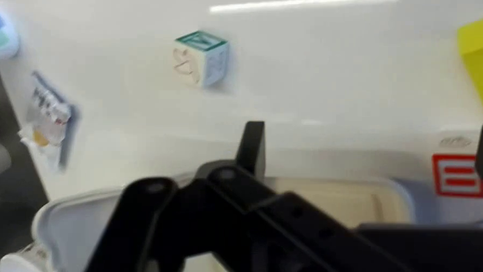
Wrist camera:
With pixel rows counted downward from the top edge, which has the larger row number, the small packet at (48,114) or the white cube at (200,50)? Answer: The small packet.
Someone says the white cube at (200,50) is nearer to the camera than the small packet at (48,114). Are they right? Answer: Yes.
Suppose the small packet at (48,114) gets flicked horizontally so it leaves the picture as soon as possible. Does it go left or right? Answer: Left.
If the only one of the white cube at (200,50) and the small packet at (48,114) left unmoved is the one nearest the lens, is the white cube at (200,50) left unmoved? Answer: Yes.
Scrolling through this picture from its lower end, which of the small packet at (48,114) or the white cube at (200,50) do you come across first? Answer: The small packet.
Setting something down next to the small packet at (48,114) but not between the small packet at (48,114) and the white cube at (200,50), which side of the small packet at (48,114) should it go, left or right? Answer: Left.
